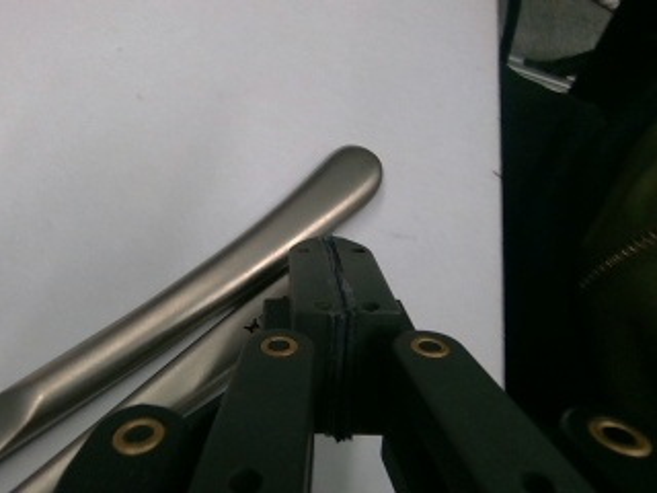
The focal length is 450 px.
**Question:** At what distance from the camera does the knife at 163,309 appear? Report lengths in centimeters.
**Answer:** 10.6 cm or so.

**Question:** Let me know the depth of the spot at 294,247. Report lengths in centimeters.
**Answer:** It's 9.7 cm away.

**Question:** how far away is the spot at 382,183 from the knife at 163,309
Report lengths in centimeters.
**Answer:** They're about 7.5 cm apart.

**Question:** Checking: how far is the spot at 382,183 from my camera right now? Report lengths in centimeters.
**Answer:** The spot at 382,183 sits about 14.0 cm away.

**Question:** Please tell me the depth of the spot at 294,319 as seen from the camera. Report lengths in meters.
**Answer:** That's 0.076 m.

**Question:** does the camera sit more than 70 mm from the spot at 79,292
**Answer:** Yes

